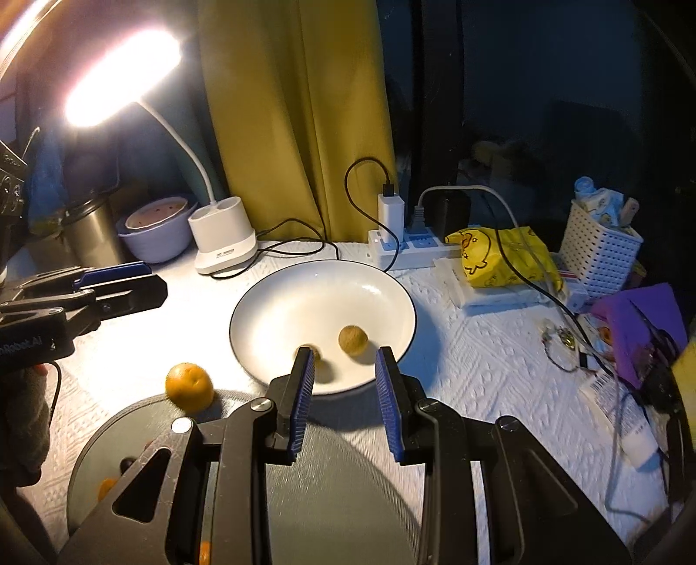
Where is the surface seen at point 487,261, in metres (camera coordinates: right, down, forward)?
(0.158, -0.025, 0.265)

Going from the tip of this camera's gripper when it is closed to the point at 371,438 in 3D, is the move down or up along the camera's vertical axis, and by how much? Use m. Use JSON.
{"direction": "down", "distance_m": 0.081}

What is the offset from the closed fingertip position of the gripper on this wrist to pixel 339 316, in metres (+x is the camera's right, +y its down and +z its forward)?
(-0.006, -0.003, 0.151)

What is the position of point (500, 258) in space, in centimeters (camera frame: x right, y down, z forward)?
(16.8, -2.7, 25.2)

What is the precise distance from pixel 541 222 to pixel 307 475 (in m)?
0.583

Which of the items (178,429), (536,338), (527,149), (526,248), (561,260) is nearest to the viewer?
(178,429)

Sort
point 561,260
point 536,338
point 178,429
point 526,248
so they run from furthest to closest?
point 561,260 > point 526,248 > point 536,338 > point 178,429

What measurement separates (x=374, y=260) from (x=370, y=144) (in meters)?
0.156

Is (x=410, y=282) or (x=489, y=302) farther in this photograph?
(x=410, y=282)

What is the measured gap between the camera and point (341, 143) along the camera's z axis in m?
0.319

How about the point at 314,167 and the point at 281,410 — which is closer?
the point at 281,410

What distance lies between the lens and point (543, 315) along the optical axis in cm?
25.8

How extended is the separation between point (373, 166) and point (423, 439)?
0.331 meters

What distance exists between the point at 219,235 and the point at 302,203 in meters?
0.139

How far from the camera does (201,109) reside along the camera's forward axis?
299 mm

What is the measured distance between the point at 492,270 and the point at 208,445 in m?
0.286

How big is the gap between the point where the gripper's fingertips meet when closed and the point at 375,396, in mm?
101

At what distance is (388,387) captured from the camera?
0.089 meters

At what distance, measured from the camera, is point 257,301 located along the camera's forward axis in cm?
28.3

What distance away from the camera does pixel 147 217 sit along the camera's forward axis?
385 millimetres

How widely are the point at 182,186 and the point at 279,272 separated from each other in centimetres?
31.9

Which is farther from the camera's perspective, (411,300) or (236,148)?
(236,148)

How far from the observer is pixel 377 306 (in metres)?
0.285

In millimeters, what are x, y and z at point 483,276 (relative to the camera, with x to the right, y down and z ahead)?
(152, -9, 266)

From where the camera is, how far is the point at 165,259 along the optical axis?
37.8cm

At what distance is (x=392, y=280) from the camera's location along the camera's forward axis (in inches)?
11.28

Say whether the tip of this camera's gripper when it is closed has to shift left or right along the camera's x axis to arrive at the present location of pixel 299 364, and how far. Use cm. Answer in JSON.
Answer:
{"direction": "left", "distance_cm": 1.9}
